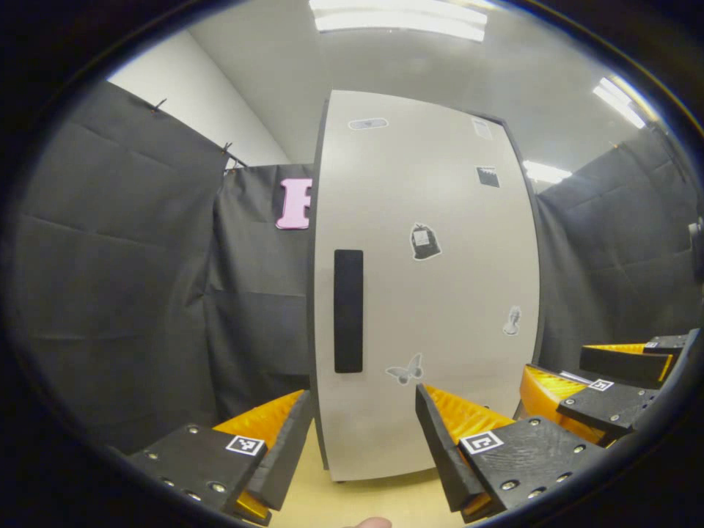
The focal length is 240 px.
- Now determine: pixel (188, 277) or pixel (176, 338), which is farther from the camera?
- pixel (188, 277)
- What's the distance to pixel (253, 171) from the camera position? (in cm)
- ~123.3 centimetres
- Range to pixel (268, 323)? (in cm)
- ~99.7 centimetres
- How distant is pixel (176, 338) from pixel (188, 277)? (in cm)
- ~33.2 centimetres
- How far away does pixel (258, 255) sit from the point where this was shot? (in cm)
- ~108.0 centimetres
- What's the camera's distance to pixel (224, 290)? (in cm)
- ~101.2 centimetres
